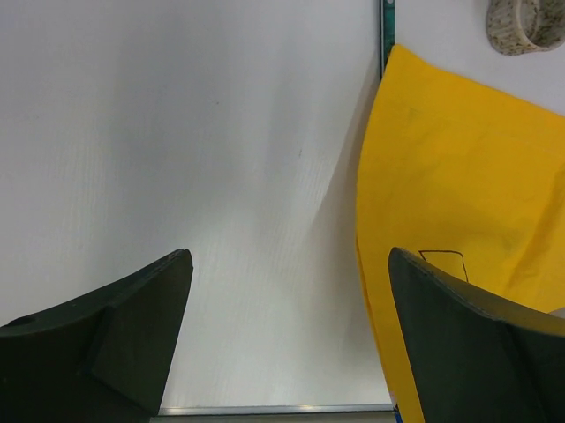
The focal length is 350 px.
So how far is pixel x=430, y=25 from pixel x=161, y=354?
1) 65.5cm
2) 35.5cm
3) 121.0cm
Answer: 2) 35.5cm
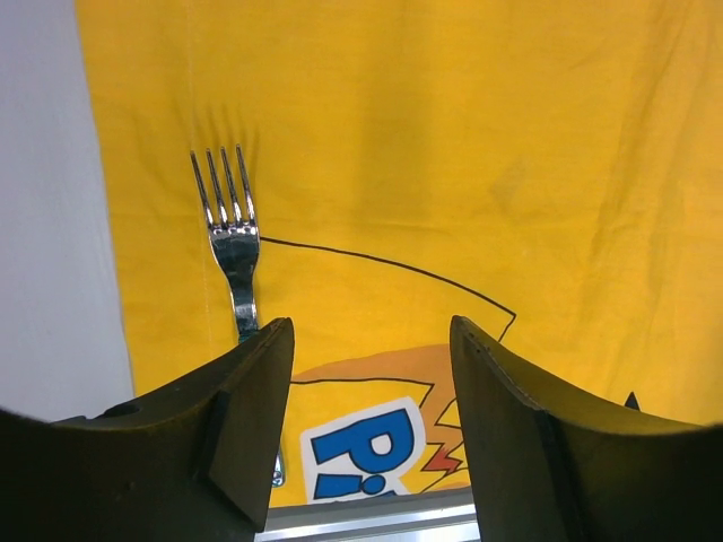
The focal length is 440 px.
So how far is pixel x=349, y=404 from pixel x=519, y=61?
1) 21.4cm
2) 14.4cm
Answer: 1) 21.4cm
